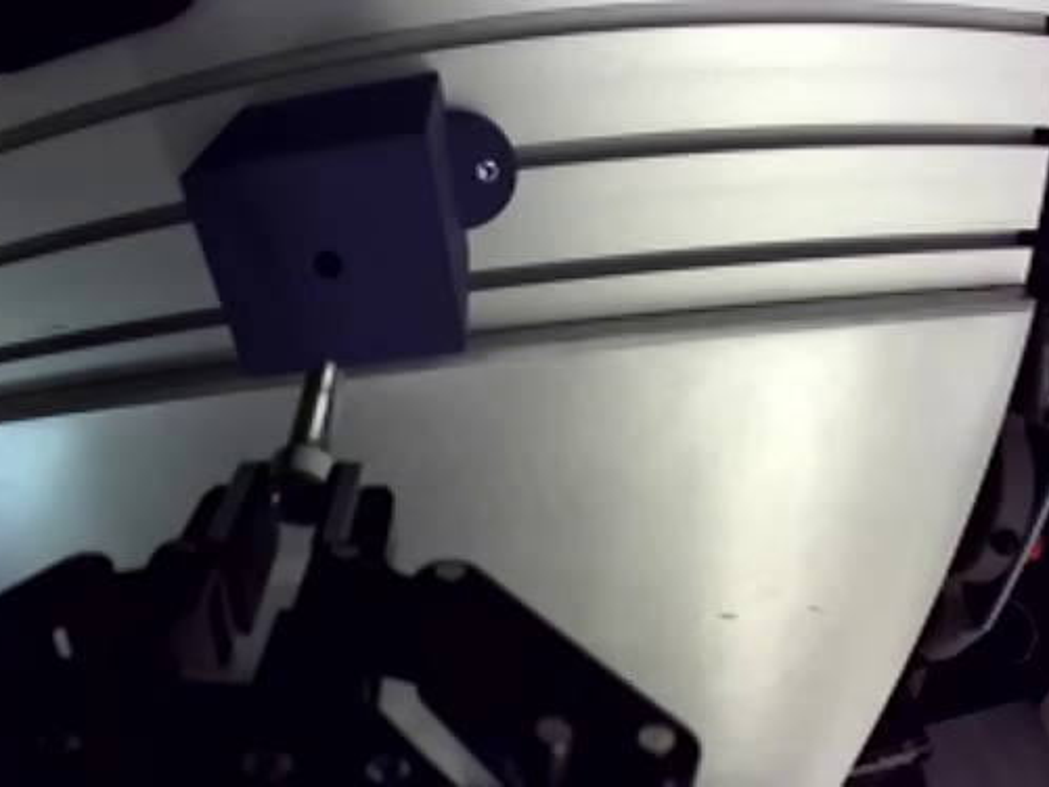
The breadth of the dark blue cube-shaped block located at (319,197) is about 7.6cm.
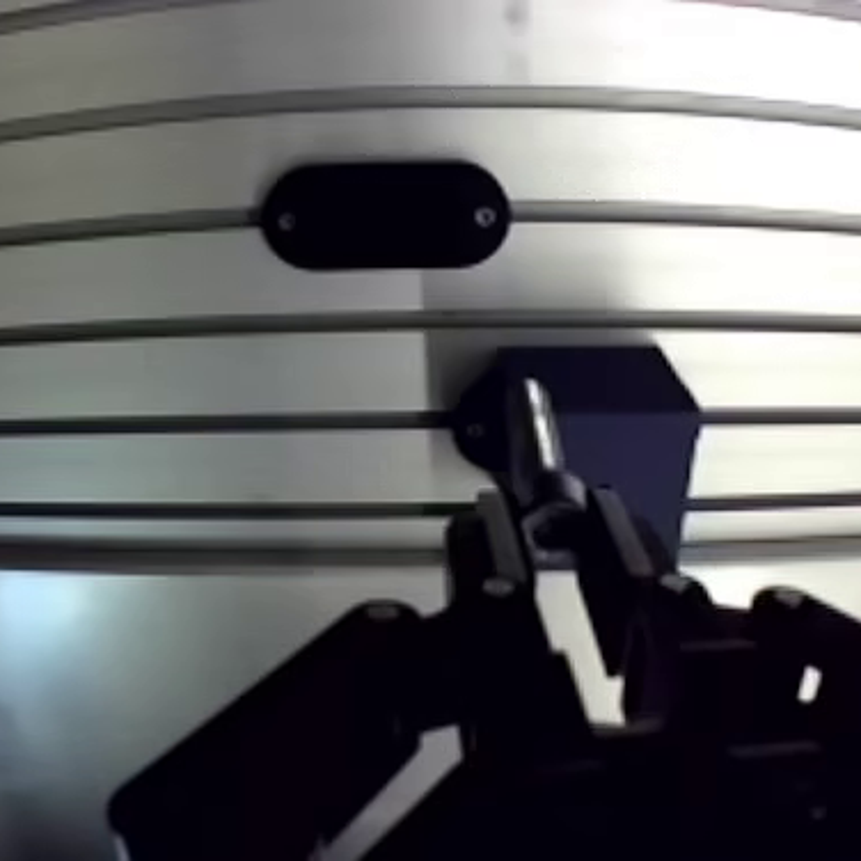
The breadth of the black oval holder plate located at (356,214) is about 4.4cm.
